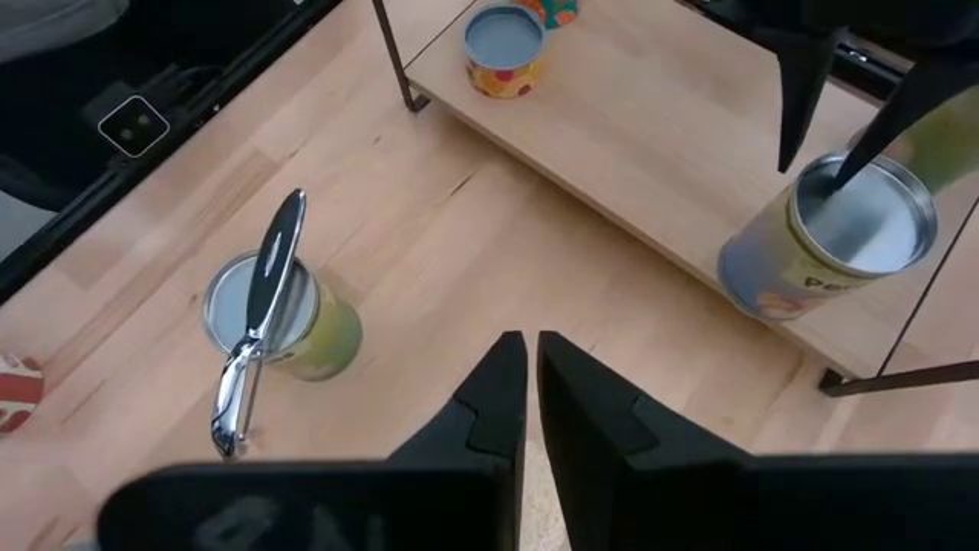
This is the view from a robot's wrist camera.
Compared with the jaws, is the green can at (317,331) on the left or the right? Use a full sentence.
The side of the gripper that the green can at (317,331) is on is the left.

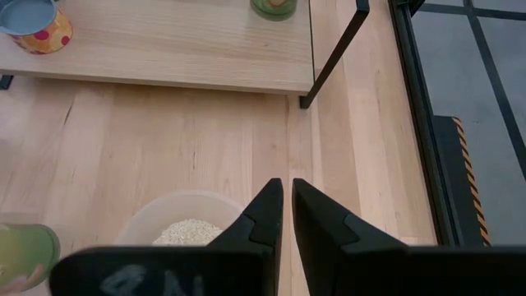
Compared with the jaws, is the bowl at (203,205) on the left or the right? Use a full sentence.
The side of the gripper that the bowl at (203,205) is on is the left.

